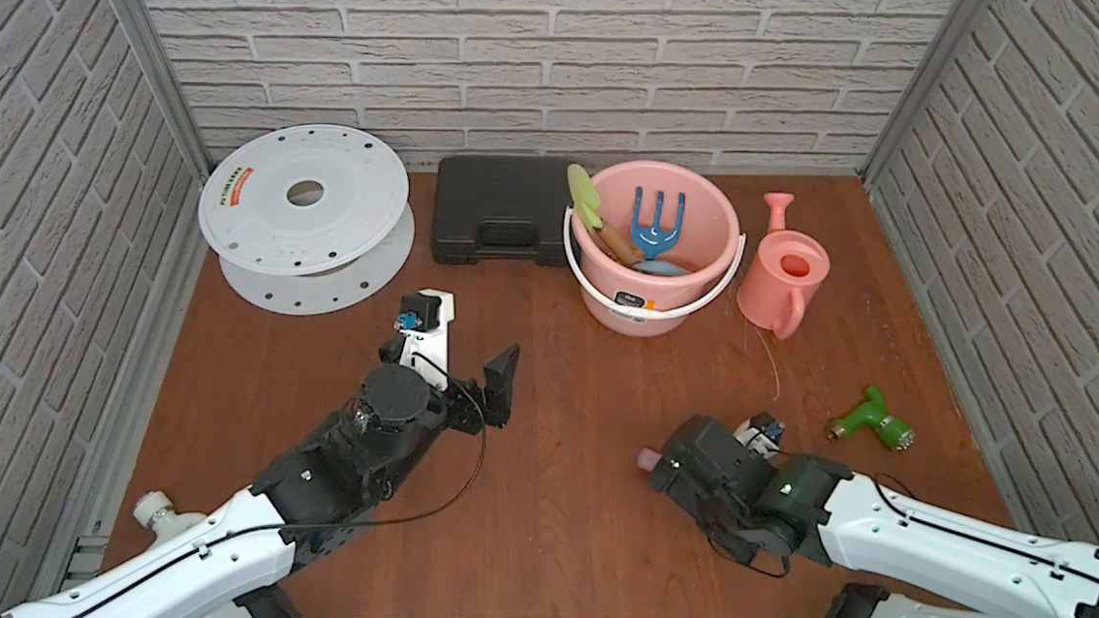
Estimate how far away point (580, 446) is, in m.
0.92
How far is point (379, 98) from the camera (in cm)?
115.5
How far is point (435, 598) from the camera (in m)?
0.81
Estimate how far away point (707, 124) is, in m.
1.20
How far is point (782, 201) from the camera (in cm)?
104.2
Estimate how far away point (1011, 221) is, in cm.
93.1
